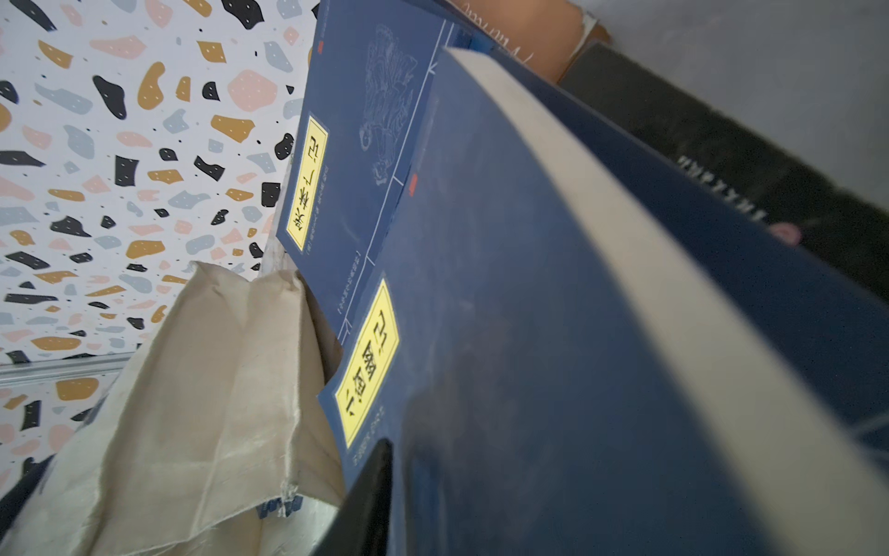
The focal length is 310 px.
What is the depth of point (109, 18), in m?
0.34
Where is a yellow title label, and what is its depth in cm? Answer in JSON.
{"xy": [316, 134], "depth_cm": 22.0}
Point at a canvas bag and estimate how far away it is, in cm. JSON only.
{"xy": [208, 437], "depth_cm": 25.1}
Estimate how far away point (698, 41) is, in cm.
9.8
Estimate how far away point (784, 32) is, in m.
0.08
